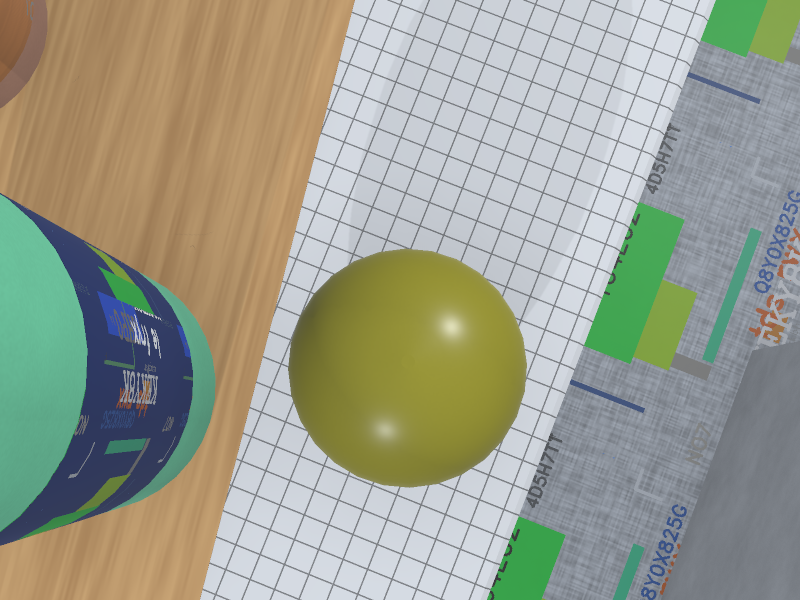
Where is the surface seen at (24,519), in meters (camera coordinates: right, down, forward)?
(-0.070, 0.041, 0.221)

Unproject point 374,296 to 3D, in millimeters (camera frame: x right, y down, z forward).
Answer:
(-7, -1, 308)

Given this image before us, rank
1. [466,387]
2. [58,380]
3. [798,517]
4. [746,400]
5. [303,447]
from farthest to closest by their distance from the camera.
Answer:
[746,400]
[798,517]
[303,447]
[466,387]
[58,380]

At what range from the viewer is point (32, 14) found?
14.23 inches

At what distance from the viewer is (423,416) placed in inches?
11.88

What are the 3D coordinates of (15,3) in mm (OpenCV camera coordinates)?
(-113, -87, 346)

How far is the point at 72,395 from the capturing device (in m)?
0.208

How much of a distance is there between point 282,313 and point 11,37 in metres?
0.115

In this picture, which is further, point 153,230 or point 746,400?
point 746,400

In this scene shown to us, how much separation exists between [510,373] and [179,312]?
3.82 inches

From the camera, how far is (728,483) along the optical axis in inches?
45.60

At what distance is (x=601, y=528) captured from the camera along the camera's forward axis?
4.074 ft

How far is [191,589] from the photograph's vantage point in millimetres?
359

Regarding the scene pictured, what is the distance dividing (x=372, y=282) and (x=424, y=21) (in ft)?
0.355

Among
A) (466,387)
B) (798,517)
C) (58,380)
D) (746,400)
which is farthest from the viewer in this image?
(746,400)

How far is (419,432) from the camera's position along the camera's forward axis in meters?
0.303

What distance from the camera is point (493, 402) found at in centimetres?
31.0

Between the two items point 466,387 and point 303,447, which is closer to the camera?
point 466,387

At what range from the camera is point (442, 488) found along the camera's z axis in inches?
14.28

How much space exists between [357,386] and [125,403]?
0.071 meters

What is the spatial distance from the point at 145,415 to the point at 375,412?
6.1 centimetres

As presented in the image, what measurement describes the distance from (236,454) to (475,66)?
0.470ft
